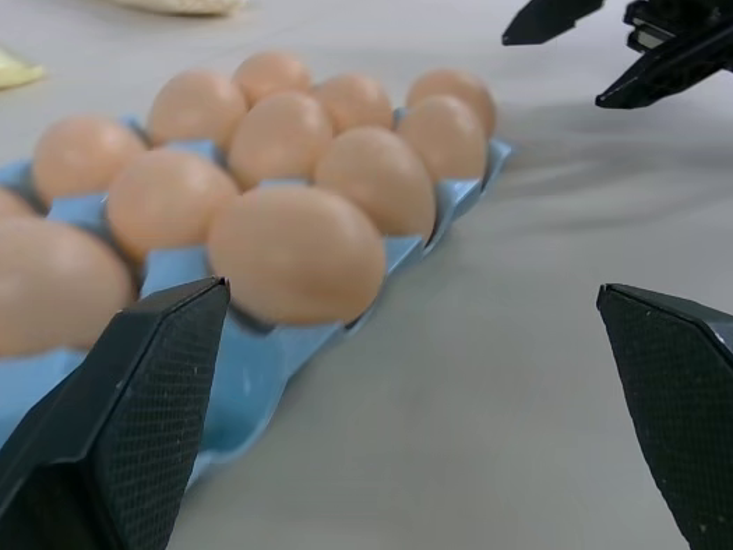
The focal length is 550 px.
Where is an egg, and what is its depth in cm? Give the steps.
Position in the image: (300, 256)
Edges: (210, 254), (384, 254)
Size in the image = 384 - 210 = 174 px
True size ≈ 4.9 cm
Depth = focal length * true size / size in the image = 550 * 4.9 / 174 = 15.5 cm
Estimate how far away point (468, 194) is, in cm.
20.5
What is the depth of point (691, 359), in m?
0.074
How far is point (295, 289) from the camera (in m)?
0.146
